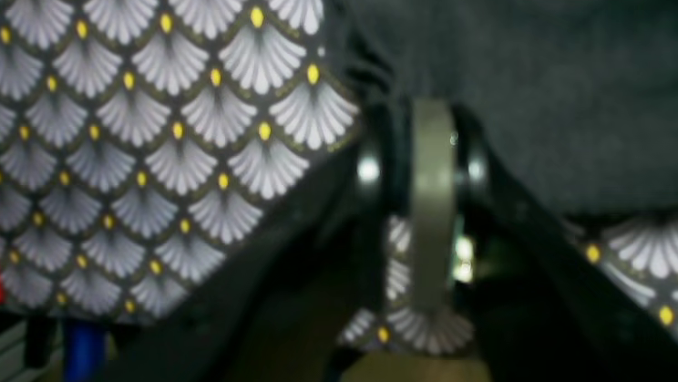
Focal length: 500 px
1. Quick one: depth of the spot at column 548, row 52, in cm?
Roughly 13.3 centimetres.
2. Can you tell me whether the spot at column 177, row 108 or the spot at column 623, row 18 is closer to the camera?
The spot at column 623, row 18.
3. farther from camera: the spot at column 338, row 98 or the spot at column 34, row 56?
The spot at column 34, row 56.
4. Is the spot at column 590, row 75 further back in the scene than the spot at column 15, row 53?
No.
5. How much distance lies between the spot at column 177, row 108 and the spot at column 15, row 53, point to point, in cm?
Roughly 7.7 centimetres.
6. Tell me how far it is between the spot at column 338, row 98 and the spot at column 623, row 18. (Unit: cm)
Roughly 9.2 centimetres.
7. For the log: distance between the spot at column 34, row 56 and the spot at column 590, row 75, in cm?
Roughly 21.2 centimetres.
